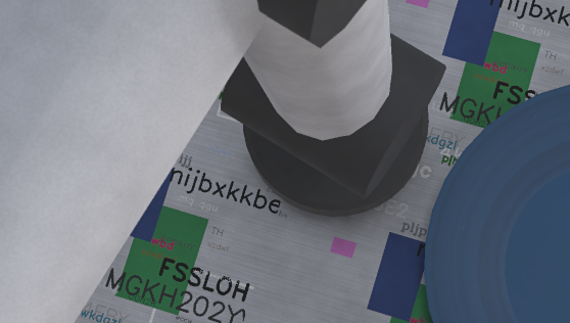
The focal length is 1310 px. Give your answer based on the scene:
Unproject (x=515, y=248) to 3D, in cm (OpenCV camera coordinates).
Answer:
(15.8, 6.0, 90.7)

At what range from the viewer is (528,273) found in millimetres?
904

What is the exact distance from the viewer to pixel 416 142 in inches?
35.19

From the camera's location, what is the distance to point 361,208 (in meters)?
0.896

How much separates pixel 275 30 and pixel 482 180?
1.438ft

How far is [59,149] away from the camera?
34.9cm

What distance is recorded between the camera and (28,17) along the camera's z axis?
0.350 meters

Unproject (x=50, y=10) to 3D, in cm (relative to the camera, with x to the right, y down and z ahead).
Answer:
(-6.3, -4.0, 34.8)

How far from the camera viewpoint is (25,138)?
34.6 centimetres

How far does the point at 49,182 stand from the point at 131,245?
0.581 meters

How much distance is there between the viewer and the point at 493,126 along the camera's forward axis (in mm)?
910

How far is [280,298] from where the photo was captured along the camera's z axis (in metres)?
0.913

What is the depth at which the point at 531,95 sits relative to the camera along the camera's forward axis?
0.931 meters

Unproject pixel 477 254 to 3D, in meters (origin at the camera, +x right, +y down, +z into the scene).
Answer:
(0.131, 0.063, 0.902)
